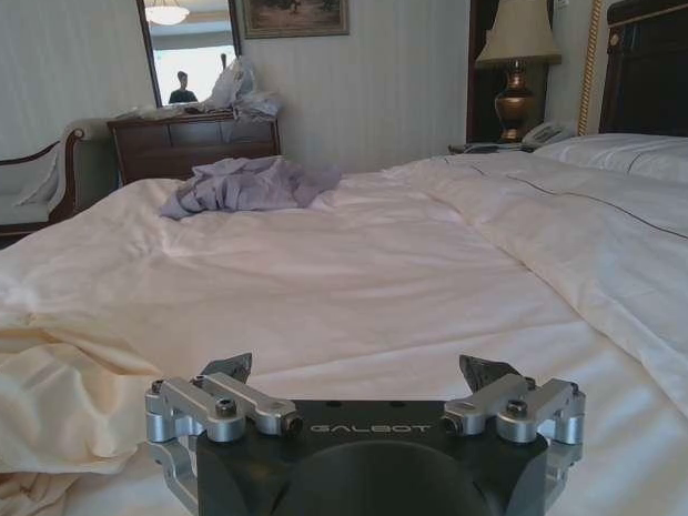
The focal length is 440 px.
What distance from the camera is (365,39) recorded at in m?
3.40

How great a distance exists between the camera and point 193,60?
3.29 meters

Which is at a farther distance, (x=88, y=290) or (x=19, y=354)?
(x=88, y=290)

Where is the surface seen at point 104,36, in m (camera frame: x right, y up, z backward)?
(-1.775, 1.650, -3.196)

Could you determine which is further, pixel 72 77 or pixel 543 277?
pixel 72 77

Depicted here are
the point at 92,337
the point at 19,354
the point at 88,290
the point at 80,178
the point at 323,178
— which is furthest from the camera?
the point at 80,178

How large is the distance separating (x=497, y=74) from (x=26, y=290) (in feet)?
11.45

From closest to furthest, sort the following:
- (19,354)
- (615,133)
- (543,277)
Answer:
1. (19,354)
2. (543,277)
3. (615,133)

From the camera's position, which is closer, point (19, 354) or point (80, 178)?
point (19, 354)

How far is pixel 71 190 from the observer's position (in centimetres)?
283.1

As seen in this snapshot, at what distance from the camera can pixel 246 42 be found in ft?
10.87

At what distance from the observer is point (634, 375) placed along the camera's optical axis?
41.2cm

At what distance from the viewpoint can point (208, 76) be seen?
10.934 feet

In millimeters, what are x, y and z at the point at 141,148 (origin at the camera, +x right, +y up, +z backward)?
(-1417, 769, -3020)

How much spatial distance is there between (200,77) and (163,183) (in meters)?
2.05

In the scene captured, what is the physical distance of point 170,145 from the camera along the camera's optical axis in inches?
119.68

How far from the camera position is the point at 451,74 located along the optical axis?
3.54m

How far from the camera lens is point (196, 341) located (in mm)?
529

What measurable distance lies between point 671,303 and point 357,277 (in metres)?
0.39

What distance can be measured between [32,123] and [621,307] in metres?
4.10

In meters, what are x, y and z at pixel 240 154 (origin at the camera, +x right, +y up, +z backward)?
(-0.741, 0.736, -3.107)

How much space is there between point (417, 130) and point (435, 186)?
8.526ft

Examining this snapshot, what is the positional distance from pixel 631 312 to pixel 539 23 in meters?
2.19
